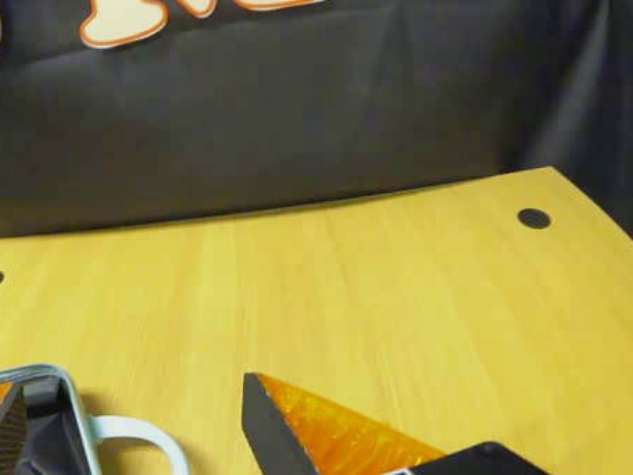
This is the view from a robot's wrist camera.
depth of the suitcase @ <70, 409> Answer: The camera is 32.9 cm from the suitcase @ <70, 409>.
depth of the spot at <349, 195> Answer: The camera is 74.0 cm from the spot at <349, 195>.
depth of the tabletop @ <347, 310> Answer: The camera is 53.7 cm from the tabletop @ <347, 310>.
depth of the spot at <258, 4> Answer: The camera is 53.3 cm from the spot at <258, 4>.
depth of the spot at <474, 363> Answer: The camera is 45.8 cm from the spot at <474, 363>.
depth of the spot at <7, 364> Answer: The camera is 42.4 cm from the spot at <7, 364>.
